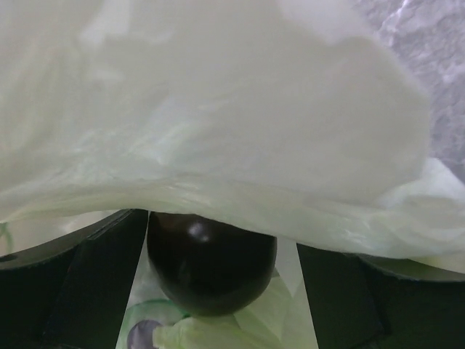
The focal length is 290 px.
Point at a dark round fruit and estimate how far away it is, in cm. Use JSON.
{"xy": [210, 265], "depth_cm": 12.3}
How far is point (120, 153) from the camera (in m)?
0.164
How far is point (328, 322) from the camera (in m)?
0.096
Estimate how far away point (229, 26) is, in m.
0.200
